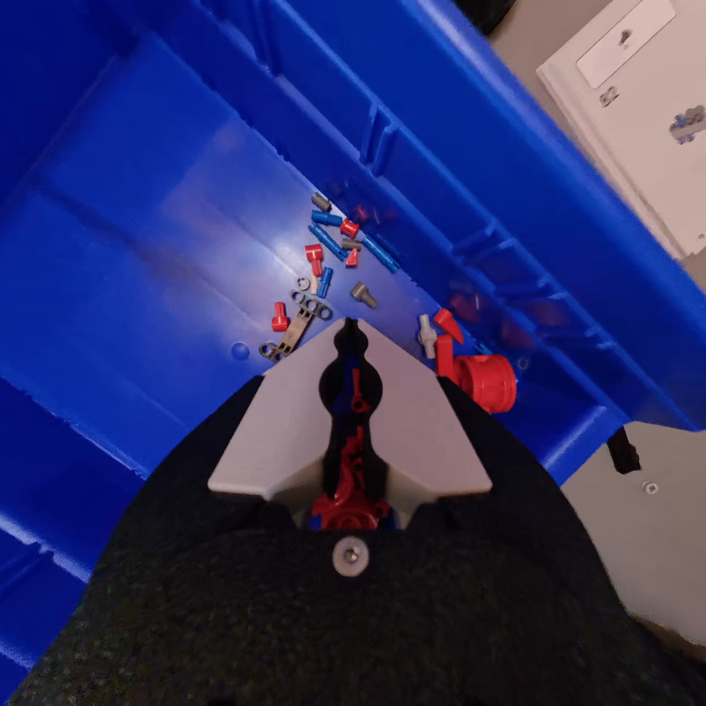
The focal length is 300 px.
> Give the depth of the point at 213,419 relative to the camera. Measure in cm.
Looks like 8.1 cm.
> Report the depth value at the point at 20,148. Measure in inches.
Looks like 5.3 in.
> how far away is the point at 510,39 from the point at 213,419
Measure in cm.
Best guess: 22.2 cm.
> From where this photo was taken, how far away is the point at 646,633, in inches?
7.9 in or so.
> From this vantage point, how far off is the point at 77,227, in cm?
14.8 cm from the camera.
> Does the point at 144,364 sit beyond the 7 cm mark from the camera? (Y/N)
Y.
